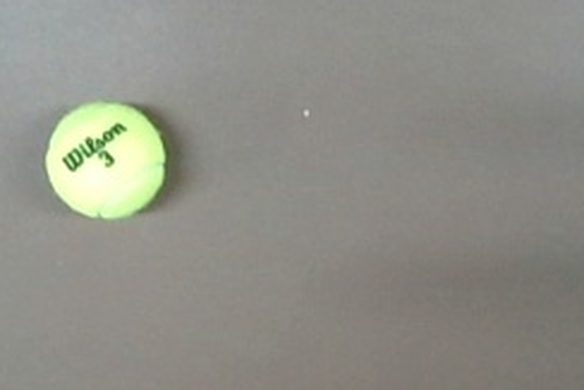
Before I do anything, I need to know how wide the ball at pixel <106, 161> is.
(A) 3 centimeters
(B) 7 centimeters
B
What's the range from the camera to the ball at pixel <106, 161>?
(A) 52 centimeters
(B) 88 centimeters
A
